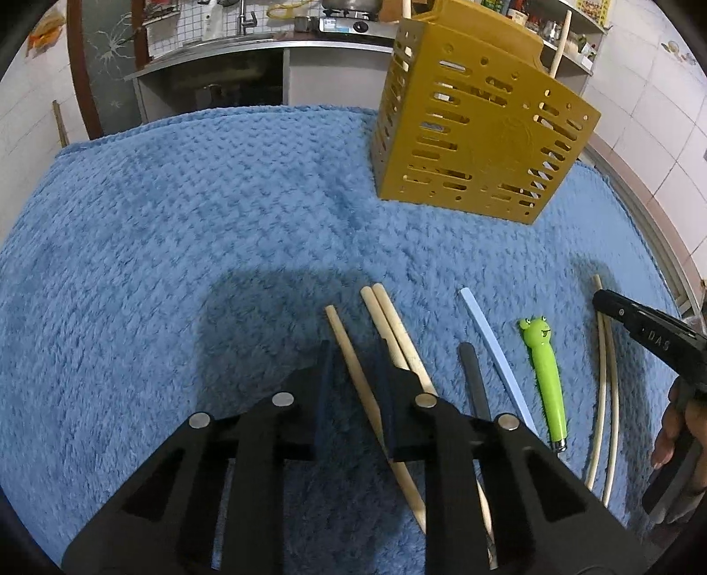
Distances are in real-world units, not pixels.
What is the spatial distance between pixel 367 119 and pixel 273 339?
0.837ft

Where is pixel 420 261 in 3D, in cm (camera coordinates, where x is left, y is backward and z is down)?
(-4.2, -16.4, -1.3)

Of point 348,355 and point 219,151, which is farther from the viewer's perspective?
point 219,151

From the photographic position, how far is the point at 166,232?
149mm

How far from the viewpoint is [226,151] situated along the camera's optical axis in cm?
20.3

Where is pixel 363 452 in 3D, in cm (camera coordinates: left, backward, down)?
(-0.5, -10.3, 7.5)

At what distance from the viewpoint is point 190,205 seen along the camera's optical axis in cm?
16.4

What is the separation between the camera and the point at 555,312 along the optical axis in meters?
0.16

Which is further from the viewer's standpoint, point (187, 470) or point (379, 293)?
point (379, 293)

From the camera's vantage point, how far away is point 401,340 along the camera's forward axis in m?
0.13

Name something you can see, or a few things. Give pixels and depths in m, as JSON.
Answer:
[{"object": "pale blue stick", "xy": [489, 344], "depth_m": 0.137}, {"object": "green frog-handled utensil", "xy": [546, 376], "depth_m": 0.125}, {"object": "yellow slotted utensil holder", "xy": [478, 133], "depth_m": 0.143}, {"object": "blue towel", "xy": [198, 221], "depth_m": 0.158}, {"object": "dark stick", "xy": [473, 376], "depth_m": 0.128}, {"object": "wooden chopstick", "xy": [348, 354], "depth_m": 0.125}]

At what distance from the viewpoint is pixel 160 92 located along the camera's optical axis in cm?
68.9

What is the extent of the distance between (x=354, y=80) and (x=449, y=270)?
39.82 inches

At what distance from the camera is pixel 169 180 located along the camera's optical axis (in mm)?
176

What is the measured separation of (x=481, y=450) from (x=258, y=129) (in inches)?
11.47

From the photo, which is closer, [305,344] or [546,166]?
[305,344]

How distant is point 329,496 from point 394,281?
11.7 centimetres

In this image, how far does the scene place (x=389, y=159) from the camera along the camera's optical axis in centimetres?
16.6
